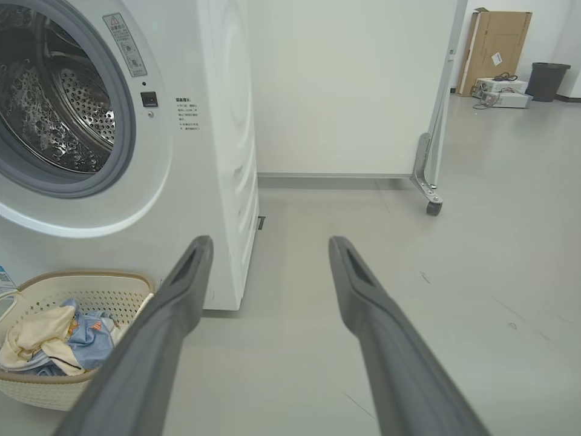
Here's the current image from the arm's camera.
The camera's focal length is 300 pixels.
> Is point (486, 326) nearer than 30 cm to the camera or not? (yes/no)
No
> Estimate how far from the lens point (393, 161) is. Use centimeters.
110.9 cm
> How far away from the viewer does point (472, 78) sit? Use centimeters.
270.5 cm
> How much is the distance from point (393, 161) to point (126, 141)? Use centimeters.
90.7 cm
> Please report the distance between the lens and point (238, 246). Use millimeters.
598 mm
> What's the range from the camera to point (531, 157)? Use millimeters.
1498 mm
